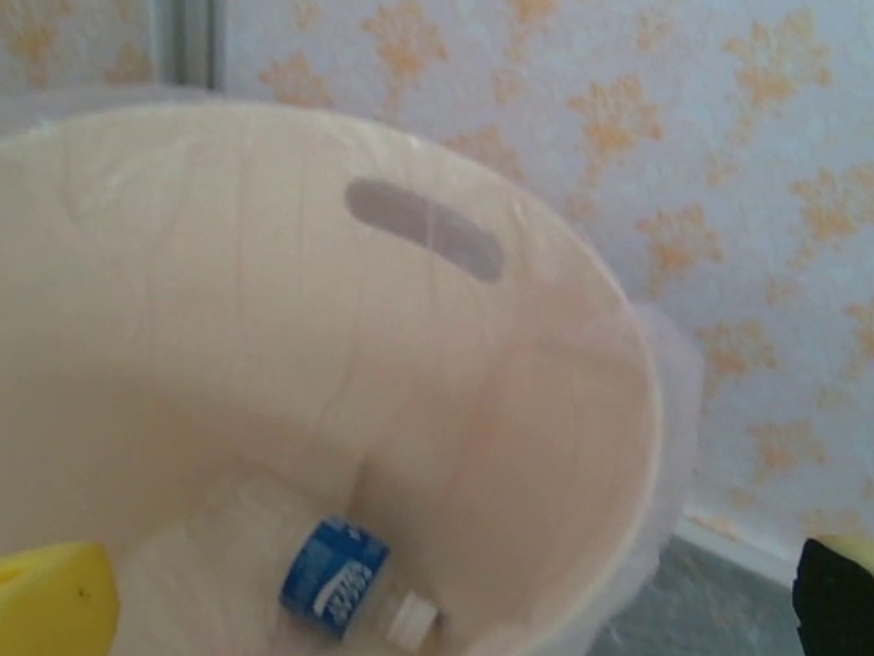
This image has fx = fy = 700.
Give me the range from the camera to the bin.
about 34.6cm
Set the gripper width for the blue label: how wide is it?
about 4.7cm
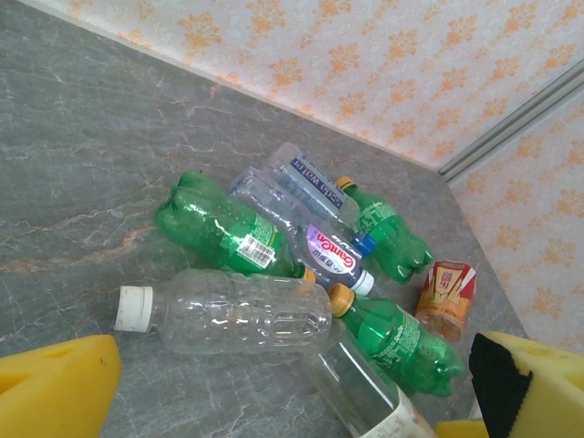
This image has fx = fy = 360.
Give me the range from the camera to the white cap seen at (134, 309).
about 23.6cm
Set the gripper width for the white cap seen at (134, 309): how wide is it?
about 2.1cm
